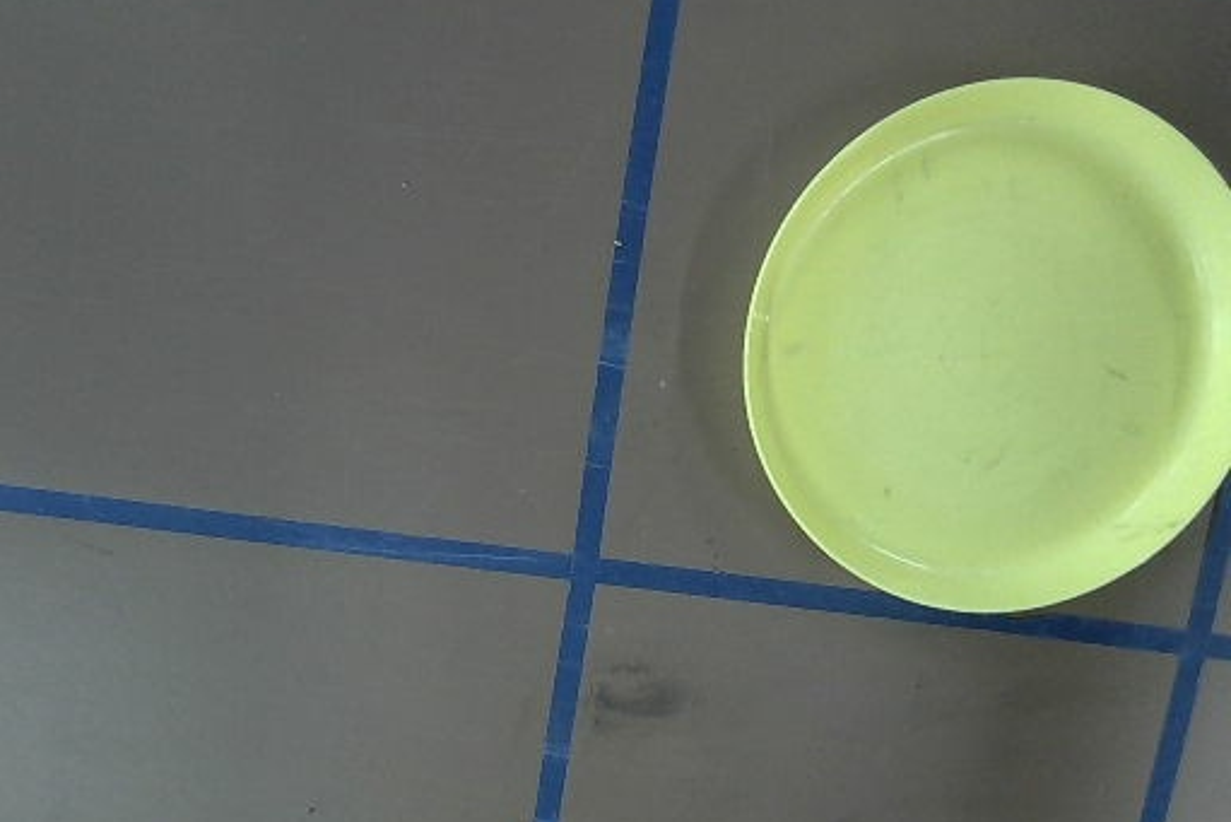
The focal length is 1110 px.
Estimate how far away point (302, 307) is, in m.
0.41
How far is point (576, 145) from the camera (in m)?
0.40
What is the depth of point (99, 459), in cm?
41.6
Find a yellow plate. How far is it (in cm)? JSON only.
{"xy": [991, 341], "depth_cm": 40.4}
